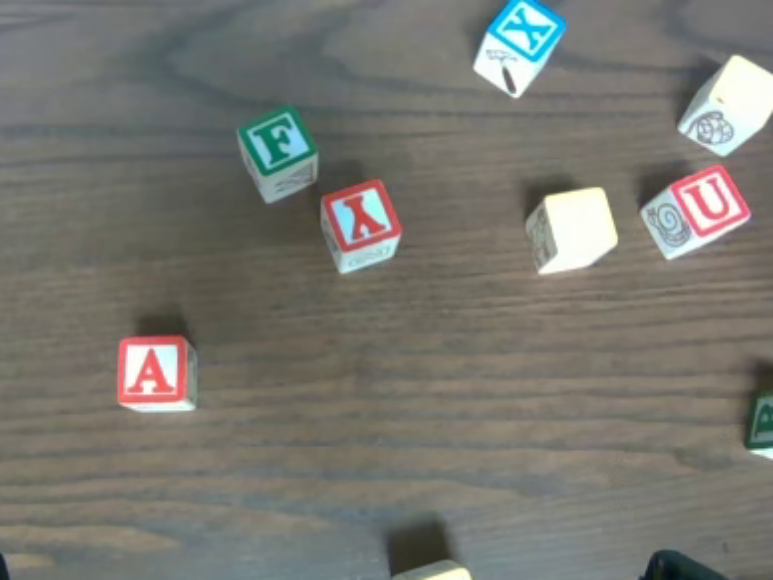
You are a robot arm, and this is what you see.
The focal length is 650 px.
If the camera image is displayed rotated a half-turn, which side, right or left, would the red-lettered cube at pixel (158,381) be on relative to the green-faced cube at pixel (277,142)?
right
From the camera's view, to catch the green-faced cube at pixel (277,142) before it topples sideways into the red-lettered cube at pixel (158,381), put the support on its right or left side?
left
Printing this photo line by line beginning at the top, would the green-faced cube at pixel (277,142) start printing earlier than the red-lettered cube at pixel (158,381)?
yes
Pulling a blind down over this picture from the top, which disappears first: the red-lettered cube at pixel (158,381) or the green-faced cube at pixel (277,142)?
the green-faced cube
